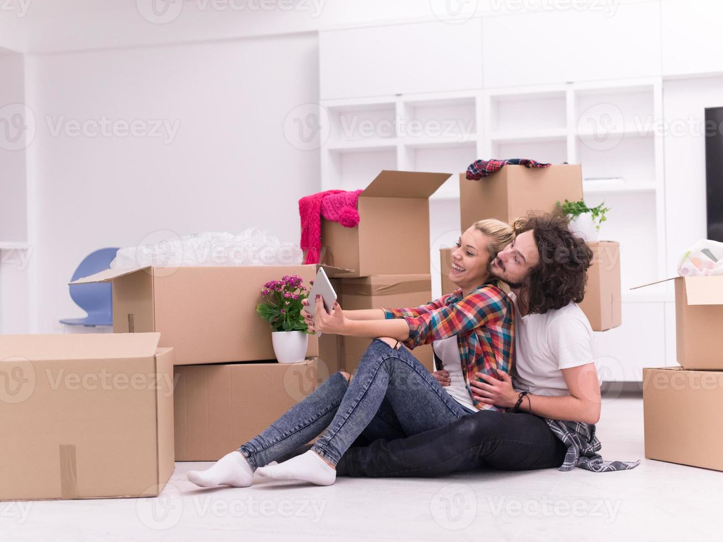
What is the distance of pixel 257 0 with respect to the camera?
454 cm

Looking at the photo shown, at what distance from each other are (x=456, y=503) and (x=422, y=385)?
1.00ft

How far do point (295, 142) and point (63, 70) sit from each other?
162 cm

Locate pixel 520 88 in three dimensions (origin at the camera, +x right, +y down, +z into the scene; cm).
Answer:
(81, -93, 402)

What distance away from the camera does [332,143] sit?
14.1ft

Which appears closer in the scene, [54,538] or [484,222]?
[54,538]

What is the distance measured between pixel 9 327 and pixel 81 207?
84 cm

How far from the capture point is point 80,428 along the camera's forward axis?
75.6 inches

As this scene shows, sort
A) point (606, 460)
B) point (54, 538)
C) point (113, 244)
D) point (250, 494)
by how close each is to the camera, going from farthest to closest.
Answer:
point (113, 244) > point (606, 460) > point (250, 494) > point (54, 538)

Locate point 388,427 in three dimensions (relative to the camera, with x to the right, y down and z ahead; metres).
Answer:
(0.07, 0.43, 2.15)

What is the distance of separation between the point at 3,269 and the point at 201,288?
2809 mm

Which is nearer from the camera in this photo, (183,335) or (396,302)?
(183,335)

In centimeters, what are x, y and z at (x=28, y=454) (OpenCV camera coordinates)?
(-82, 45, 191)

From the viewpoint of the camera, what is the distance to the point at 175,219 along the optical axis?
15.4ft

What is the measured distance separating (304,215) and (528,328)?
1.17 m

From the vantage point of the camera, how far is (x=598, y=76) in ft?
12.9

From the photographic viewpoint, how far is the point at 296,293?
2428 millimetres

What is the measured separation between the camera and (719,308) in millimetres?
2226

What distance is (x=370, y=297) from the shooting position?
275cm

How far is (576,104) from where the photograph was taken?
13.3ft

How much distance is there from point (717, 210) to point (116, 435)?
3.14 m

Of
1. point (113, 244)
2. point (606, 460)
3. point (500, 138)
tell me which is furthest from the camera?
point (113, 244)

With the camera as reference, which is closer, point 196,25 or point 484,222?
point 484,222
